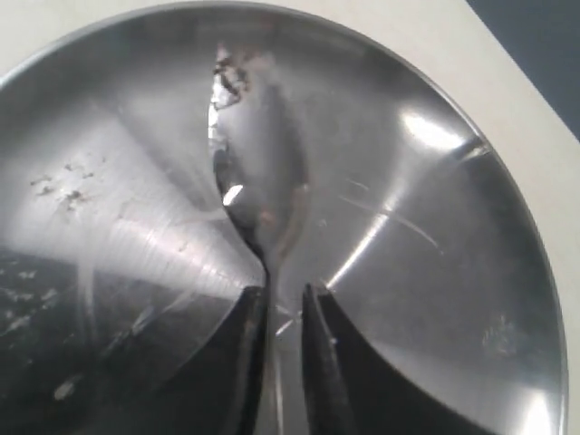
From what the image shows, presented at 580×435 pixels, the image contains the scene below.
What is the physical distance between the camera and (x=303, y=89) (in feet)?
0.638

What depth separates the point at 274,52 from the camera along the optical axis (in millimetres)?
188

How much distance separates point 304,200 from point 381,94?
2.49 inches

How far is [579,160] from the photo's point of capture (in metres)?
0.260

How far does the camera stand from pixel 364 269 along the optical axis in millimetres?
188

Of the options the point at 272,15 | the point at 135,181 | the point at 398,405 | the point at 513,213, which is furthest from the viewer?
the point at 513,213

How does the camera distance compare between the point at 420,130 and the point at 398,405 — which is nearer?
the point at 398,405

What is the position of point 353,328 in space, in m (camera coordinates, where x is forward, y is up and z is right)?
(0.093, -0.027, 0.014)

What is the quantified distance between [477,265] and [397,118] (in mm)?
76

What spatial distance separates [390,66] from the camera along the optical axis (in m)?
0.203

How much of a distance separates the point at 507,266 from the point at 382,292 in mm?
65

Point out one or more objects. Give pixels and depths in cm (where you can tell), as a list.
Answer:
- silver spoon (260, 177): 18.0 cm
- plate (426, 236)

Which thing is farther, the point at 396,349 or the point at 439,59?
the point at 439,59

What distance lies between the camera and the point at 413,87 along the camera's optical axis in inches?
8.13

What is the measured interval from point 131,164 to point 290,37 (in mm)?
84

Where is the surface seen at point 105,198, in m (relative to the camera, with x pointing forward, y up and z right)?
(0.154, 0.001, -0.063)

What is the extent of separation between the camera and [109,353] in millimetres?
142

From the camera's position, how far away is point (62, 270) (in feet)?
0.464
